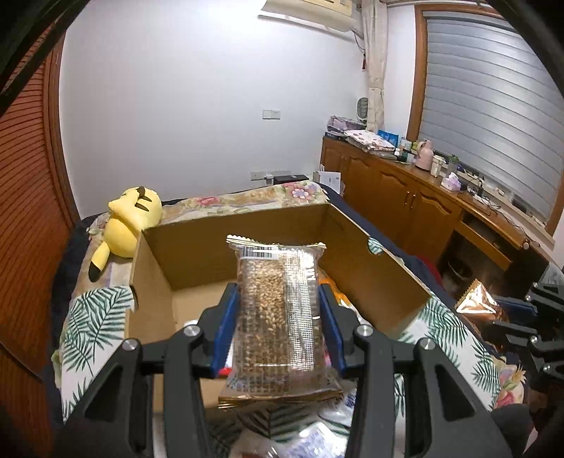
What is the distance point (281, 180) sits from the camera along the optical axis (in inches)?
83.26

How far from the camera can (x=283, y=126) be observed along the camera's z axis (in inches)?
74.97

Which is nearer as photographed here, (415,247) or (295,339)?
(295,339)

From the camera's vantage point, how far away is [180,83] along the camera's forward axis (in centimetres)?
131.0

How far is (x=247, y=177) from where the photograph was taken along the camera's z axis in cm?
207.7

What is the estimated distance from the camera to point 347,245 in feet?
1.104

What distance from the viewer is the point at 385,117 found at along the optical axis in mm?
1730

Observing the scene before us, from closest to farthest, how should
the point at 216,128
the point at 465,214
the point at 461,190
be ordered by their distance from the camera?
the point at 465,214
the point at 461,190
the point at 216,128

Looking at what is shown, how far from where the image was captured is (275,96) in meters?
1.697

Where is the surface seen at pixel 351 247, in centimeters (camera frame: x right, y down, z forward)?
(11.2, 2.2, 32.8)

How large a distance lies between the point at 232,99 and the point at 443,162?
5.931ft

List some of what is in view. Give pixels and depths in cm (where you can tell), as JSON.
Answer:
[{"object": "wooden cabinet", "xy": [405, 204], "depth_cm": 137.0}, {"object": "open cardboard box", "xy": [352, 260], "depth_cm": 32.8}, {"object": "clear grain bar packet", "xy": [277, 317]}, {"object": "yellow plush toy", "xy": [126, 218], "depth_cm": 67.1}]

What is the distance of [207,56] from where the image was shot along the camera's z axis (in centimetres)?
125.4

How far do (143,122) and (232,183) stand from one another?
3.425 ft

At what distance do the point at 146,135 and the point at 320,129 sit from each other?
1.687 meters

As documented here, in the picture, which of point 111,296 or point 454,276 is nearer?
point 111,296

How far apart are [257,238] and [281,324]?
251mm

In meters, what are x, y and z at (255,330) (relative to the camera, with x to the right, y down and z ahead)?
(-0.012, 0.047, 0.097)
